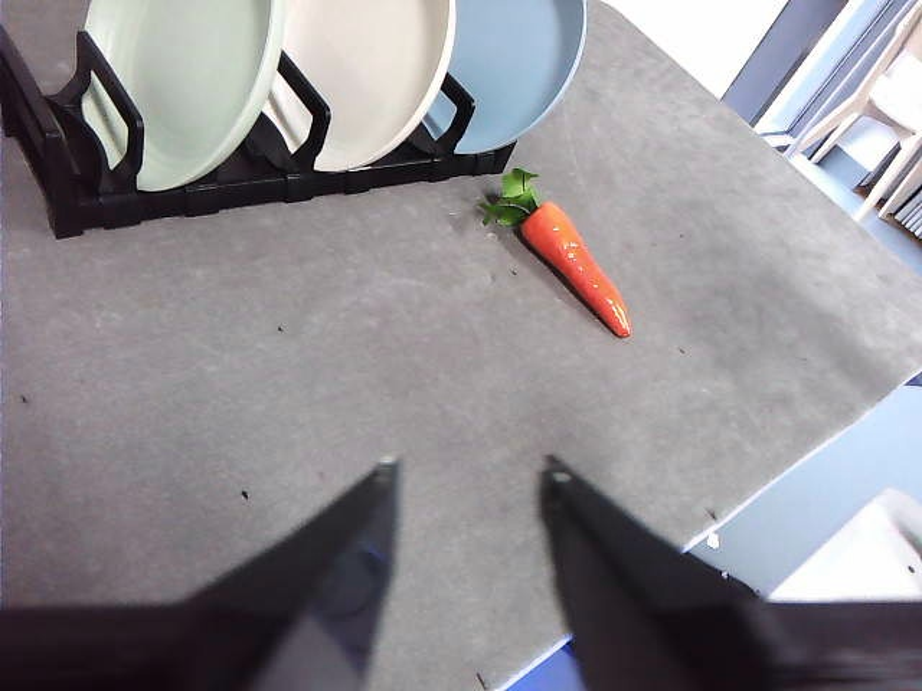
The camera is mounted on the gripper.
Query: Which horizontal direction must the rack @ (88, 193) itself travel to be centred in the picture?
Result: Right
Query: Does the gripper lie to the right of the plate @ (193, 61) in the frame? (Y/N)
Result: Y
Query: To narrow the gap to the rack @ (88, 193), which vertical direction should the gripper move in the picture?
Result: Up
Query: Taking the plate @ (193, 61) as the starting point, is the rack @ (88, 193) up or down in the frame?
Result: Down
